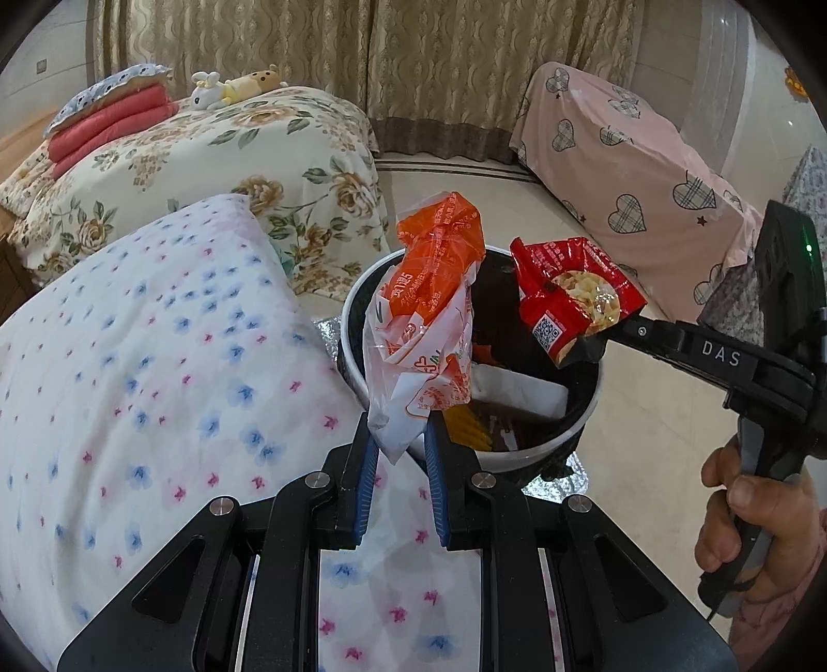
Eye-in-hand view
Report x, y, z in inches for the orange-and-white plastic wrapper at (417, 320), relative to the camera, with axes x right, y forward, z up.
Answer:
(0.3, 4.3, 0.3)
